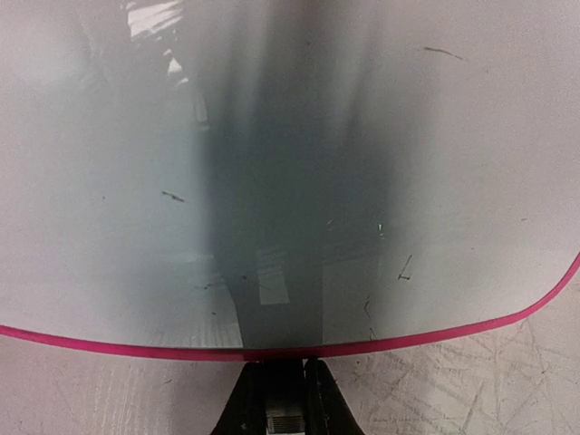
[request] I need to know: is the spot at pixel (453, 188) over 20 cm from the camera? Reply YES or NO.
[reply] NO.
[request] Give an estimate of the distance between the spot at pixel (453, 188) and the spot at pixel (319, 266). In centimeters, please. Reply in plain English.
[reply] Between the spot at pixel (453, 188) and the spot at pixel (319, 266), the distance is 5 cm.
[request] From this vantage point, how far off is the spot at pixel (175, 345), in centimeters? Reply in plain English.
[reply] In camera coordinates, the spot at pixel (175, 345) has a depth of 10 cm.
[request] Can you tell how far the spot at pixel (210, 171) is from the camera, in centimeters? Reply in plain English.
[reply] From the viewpoint of this photo, the spot at pixel (210, 171) is 8 cm away.
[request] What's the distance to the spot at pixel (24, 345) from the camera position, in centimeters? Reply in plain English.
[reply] Looking through the camera, the spot at pixel (24, 345) is about 11 cm away.
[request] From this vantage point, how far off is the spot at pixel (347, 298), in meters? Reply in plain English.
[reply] The camera is separated from the spot at pixel (347, 298) by 0.10 m.
